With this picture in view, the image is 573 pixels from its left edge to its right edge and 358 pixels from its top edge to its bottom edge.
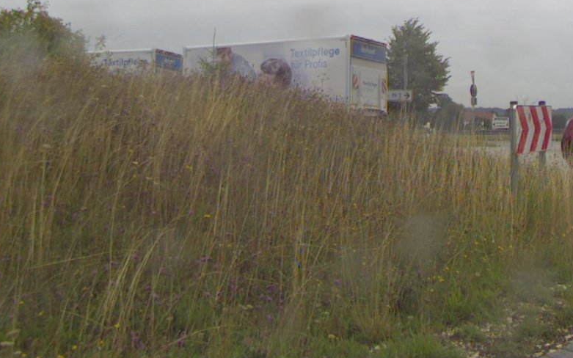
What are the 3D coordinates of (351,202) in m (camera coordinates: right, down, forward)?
(0.56, 0.19, 6.31)

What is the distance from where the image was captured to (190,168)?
5.56 m

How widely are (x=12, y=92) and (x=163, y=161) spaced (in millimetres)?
1878

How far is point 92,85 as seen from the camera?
6974 mm

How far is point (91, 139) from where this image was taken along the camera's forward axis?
20.2 feet

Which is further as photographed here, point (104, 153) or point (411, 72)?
point (411, 72)

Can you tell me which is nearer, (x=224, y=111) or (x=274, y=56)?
(x=224, y=111)

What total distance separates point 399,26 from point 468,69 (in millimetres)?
5889

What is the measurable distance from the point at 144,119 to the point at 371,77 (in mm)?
17991

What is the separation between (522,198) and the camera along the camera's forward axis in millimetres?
7005

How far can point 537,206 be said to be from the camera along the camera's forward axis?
22.6 ft

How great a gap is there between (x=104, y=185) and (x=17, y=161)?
823mm

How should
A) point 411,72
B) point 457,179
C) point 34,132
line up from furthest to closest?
point 411,72 → point 457,179 → point 34,132

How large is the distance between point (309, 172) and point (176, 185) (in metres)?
2.03

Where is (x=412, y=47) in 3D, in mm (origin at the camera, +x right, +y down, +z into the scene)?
(6853, -6841, 38561)

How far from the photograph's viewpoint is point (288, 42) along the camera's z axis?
2419 centimetres

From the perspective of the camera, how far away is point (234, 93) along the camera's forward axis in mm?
9386

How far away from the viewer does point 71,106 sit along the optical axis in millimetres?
6775

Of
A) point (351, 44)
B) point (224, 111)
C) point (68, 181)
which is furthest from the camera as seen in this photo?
point (351, 44)

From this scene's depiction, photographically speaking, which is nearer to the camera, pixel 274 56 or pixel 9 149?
pixel 9 149

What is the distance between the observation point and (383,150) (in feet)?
27.6

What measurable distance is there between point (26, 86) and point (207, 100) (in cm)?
198

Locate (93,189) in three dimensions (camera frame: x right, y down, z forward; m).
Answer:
(-1.46, 0.07, 5.53)
